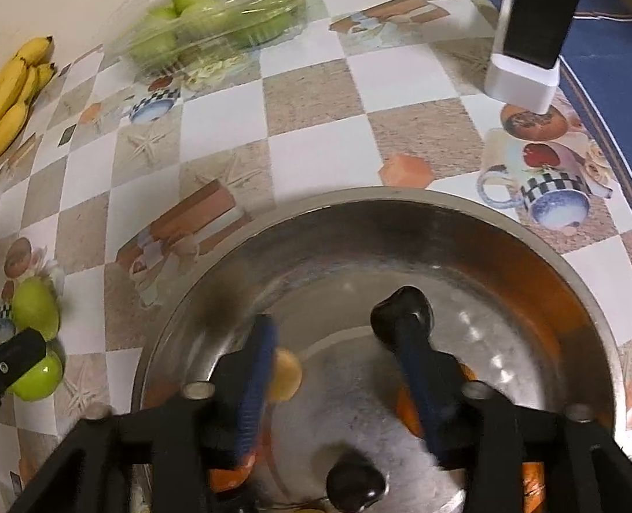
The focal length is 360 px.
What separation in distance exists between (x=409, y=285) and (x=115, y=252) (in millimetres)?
196

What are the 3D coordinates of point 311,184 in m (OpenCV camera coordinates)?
(-0.003, -0.043, 0.208)

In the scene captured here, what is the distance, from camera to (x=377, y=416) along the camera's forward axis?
162 millimetres

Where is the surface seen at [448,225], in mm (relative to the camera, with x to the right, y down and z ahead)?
(62, -14, 159)

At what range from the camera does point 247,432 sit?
7.5cm

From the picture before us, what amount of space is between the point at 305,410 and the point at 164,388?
0.07 metres

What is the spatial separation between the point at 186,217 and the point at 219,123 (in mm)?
76

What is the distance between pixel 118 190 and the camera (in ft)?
0.79

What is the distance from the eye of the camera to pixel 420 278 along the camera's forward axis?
6.91 inches

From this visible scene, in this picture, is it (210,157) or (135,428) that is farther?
(210,157)

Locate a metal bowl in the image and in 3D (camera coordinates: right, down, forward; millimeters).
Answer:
(452, 206), at (63, -22, 154)

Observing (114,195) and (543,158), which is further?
(114,195)

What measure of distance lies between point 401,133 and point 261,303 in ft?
0.44

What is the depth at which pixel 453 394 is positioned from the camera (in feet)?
0.25

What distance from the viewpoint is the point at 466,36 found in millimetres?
227

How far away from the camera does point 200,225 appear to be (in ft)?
0.71

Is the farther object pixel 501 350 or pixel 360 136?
pixel 360 136

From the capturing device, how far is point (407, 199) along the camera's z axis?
15.9 cm
